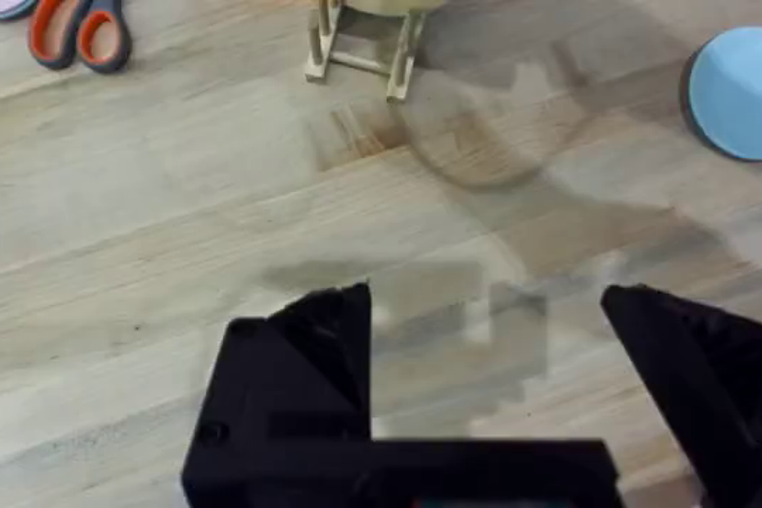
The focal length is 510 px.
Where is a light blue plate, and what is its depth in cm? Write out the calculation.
Location: (757, 85)
Opposite edges: (756, 27), (756, 160)
Apparent size = 160 - 27 = 133 px
Actual size: about 11.3 cm
Distance = focal length * actual size / apparent size = 510 * 11.3 / 133 = 43.3 cm
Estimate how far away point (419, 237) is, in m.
0.420
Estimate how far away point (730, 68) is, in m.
0.433
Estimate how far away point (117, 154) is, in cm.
41.8
